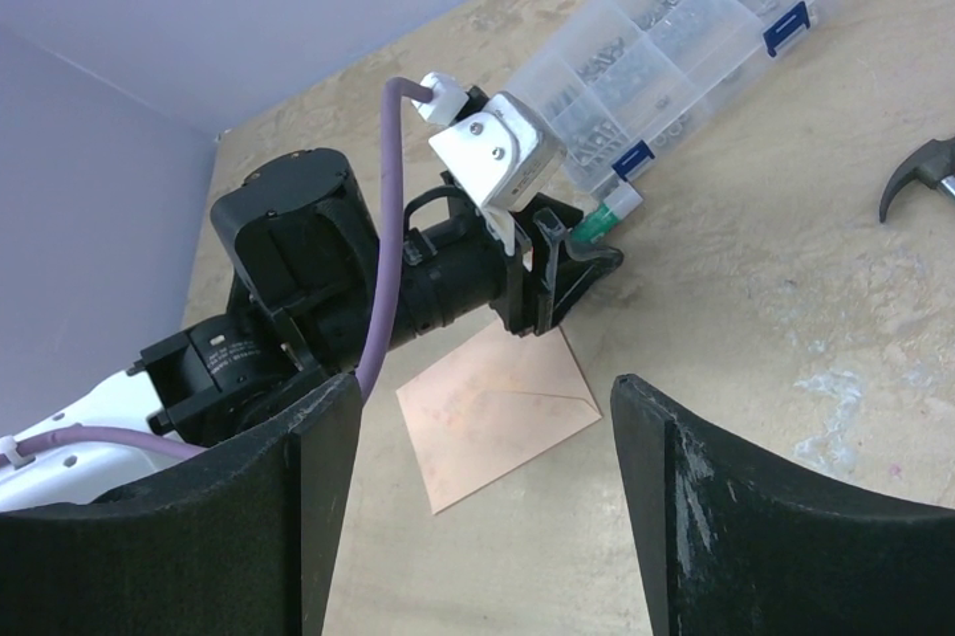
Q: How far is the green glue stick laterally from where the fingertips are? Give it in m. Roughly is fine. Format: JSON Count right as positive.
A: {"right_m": 0.10}
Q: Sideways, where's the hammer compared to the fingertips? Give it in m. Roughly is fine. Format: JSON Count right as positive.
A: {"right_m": 0.23}
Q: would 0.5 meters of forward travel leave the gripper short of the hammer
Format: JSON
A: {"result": false}
